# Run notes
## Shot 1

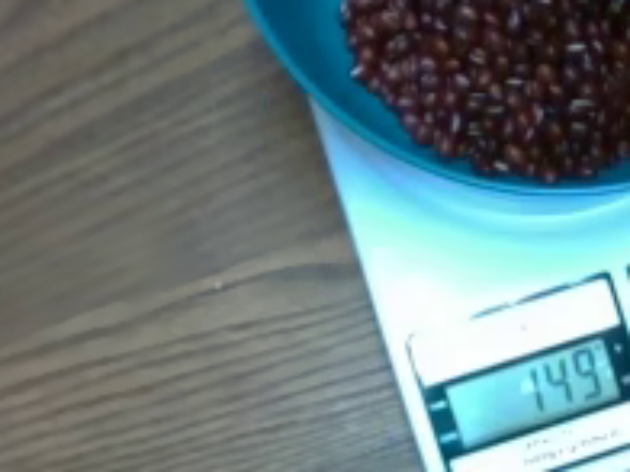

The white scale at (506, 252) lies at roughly 33.1 cm from the camera.
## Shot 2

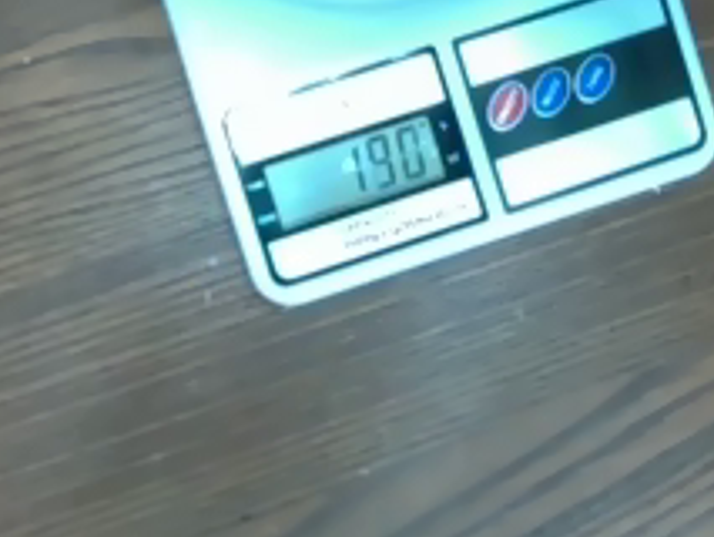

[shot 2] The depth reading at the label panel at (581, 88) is 33.3 cm.
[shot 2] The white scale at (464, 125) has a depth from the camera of 33.2 cm.
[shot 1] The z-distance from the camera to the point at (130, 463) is 35.9 cm.
